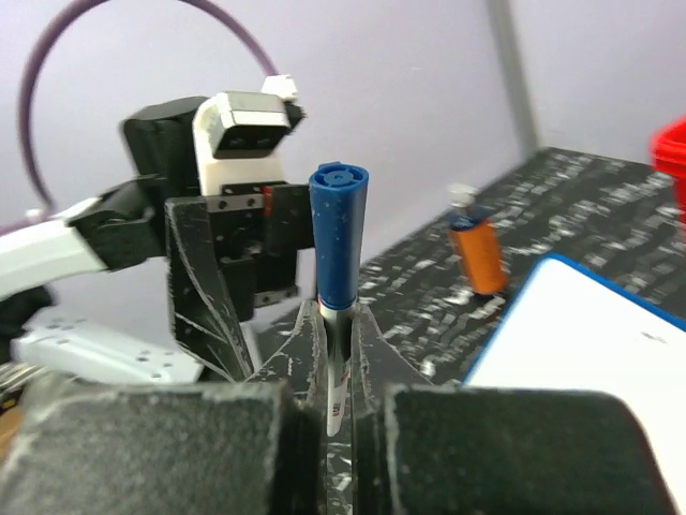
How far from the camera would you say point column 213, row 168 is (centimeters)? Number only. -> 26.8
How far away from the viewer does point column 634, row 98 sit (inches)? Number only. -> 26.4
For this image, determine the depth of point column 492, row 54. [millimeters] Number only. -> 819
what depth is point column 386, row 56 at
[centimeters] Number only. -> 75.5
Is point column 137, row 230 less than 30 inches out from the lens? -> Yep.
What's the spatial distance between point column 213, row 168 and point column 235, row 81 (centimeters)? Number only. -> 49.5
